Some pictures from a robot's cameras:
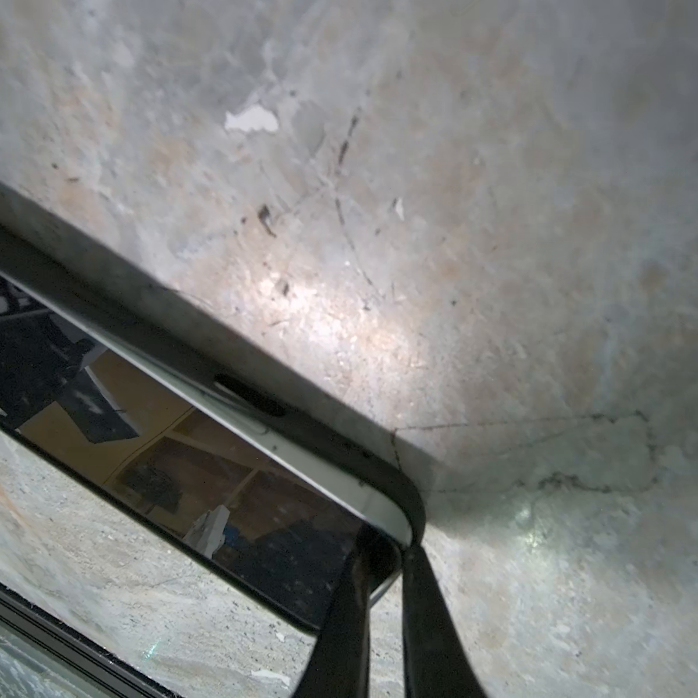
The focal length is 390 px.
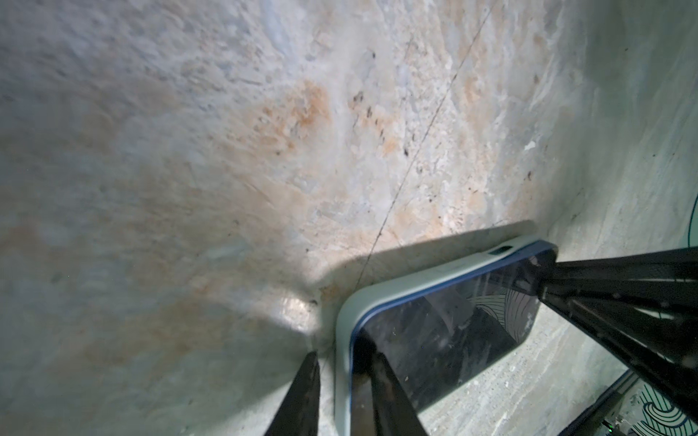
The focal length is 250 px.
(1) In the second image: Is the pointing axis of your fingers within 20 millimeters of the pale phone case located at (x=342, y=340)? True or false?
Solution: True
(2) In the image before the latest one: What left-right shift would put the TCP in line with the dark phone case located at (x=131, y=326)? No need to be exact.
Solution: Left 61 millimeters
